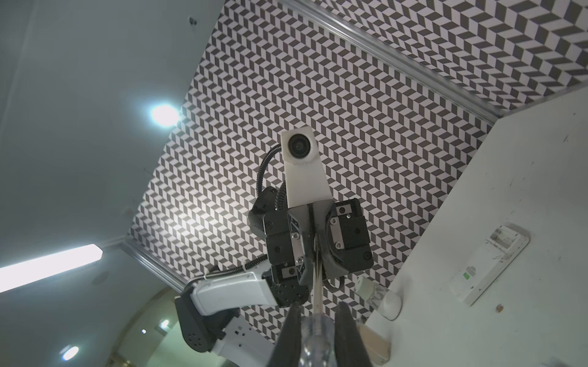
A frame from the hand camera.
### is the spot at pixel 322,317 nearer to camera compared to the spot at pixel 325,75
yes

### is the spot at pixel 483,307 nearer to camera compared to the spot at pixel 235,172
yes

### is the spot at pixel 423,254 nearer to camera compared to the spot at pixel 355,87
yes

